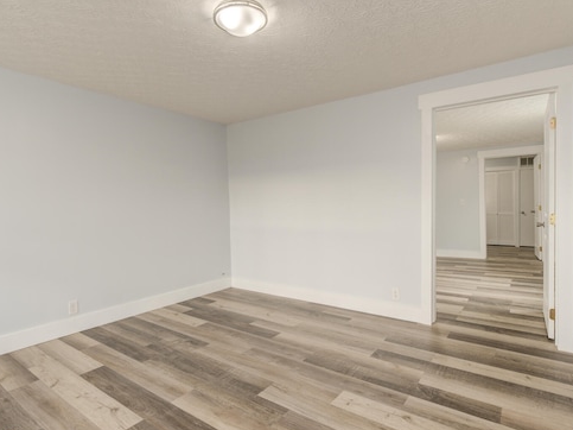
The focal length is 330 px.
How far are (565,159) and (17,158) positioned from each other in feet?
14.8

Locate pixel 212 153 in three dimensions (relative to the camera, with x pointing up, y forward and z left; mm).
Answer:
(878, 4579, 1065)

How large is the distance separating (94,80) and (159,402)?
9.07 ft

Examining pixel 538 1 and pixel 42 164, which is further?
pixel 42 164

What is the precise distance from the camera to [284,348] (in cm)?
280

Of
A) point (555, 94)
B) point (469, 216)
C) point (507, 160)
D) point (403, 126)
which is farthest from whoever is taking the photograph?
point (507, 160)

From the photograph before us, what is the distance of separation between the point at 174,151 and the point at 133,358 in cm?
243

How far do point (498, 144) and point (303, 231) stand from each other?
17.2 feet

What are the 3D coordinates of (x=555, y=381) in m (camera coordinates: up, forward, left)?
(-1.10, 2.31, -1.77)

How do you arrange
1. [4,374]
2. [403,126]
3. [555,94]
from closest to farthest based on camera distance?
[4,374] → [555,94] → [403,126]

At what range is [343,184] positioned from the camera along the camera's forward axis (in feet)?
12.5

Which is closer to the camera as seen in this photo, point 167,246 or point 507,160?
point 167,246

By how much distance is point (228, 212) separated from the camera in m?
4.84

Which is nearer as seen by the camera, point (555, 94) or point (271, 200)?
point (555, 94)

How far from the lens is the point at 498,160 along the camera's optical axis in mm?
9168

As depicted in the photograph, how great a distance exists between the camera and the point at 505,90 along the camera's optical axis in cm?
285

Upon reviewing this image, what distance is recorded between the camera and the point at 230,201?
483 cm

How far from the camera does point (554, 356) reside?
2666 millimetres

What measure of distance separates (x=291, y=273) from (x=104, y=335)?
7.24 ft

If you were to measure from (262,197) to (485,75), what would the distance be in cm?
278

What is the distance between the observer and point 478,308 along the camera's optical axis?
3896 millimetres

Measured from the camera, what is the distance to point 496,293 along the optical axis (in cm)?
450

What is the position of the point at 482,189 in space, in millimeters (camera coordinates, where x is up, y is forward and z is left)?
(562, 7269, -4177)
